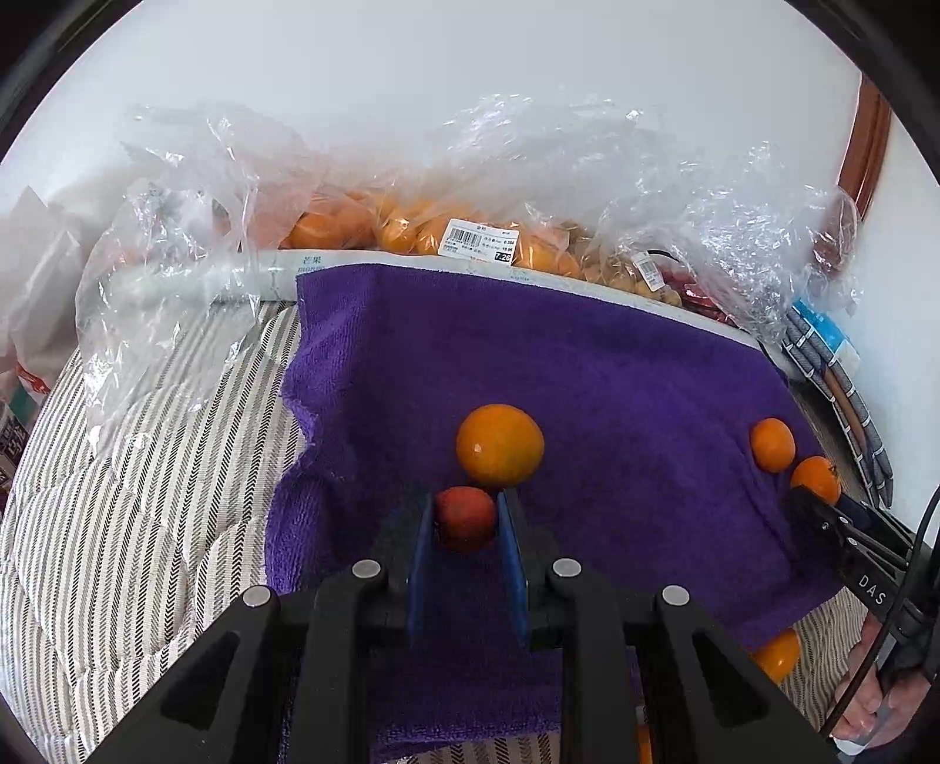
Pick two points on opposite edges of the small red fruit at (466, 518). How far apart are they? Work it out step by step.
Actual size ~ 2.2 cm
Edge pixels: (463, 486), (470, 549)
Apparent size = sqrt((470 - 463)**2 + (549 - 486)**2) = 63 px
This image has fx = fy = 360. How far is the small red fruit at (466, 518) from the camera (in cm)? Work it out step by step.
Depth = focal length * actual size / apparent size = 360 * 2.2 / 63 = 12.6 cm
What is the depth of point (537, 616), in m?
0.066
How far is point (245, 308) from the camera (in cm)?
20.1
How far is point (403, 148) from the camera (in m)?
0.256
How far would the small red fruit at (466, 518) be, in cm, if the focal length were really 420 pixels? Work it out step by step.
Depth = focal length * actual size / apparent size = 420 * 2.2 / 63 = 14.7 cm
